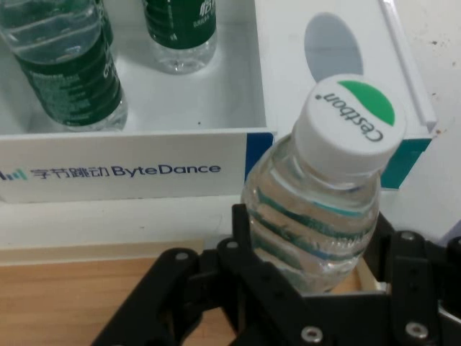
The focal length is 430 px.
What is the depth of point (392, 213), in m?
0.330
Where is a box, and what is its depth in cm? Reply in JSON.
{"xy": [255, 78], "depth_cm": 33.9}
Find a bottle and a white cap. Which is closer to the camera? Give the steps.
Bottle: pixel (56, 41), depth ≈ 26.2 cm
White cap: pixel (349, 127), depth ≈ 13.3 cm
Comparison: 13.3 < 26.2
Closer: white cap
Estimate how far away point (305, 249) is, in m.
0.165
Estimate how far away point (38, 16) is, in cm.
24.9
